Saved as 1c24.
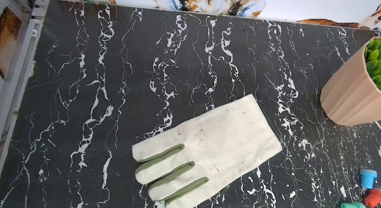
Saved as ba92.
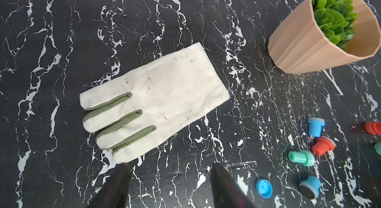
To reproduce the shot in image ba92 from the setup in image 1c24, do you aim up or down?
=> down
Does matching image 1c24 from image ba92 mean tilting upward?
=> yes
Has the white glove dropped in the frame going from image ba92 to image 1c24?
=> yes
